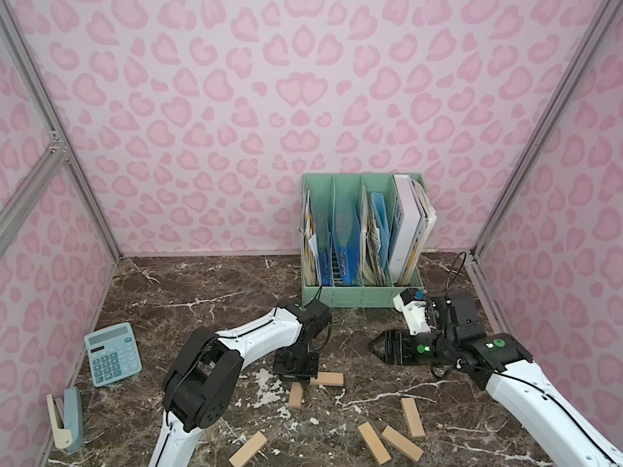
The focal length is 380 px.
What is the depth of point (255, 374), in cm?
96.8
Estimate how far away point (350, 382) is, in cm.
95.0
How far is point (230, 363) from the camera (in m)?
0.54
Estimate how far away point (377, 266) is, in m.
1.03
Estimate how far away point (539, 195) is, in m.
0.99
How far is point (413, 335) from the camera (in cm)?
71.4
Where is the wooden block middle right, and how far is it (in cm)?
(371, 436), 85.3 cm
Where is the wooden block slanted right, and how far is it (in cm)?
(393, 436), 85.2 cm
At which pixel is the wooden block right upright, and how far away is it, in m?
(413, 417), 0.884 m
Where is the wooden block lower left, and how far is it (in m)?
(255, 441), 0.851 m
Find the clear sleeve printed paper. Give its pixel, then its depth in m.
(313, 186), 1.066 m
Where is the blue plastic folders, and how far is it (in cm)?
(342, 259), 118.5 cm
